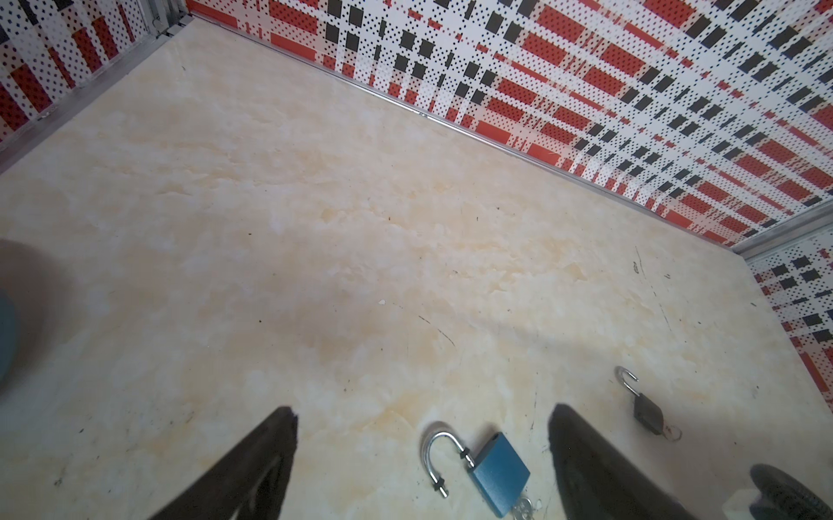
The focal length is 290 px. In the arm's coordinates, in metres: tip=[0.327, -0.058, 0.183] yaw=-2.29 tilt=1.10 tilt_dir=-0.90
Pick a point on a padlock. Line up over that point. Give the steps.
Padlock: pixel (646, 410)
Spot straight below the gripper: (343, 454)
Error right in the picture ≈ 0.338 m
Error up in the picture ≈ 0.042 m
Picture right, in the arm's axes = (cos(yaw), sin(yaw)) = (cos(-2.29), sin(-2.29)) = (-0.659, -0.752)
Picture up, in the arm's axes = (-sin(yaw), cos(yaw)) = (0.752, -0.659)
Move = error right × picture right + error up × picture up = 0.338 × (-0.659, -0.752) + 0.042 × (0.752, -0.659) = (-0.191, -0.282) m
Target = tip + move = (0.327, -0.058) + (-0.191, -0.282) = (0.136, -0.340) m
Length of the move = √((-0.191)² + (-0.282)²) = 0.341 m
Lined up to begin with (within 0.02 m)? 0.341 ≥ 0.02, so no
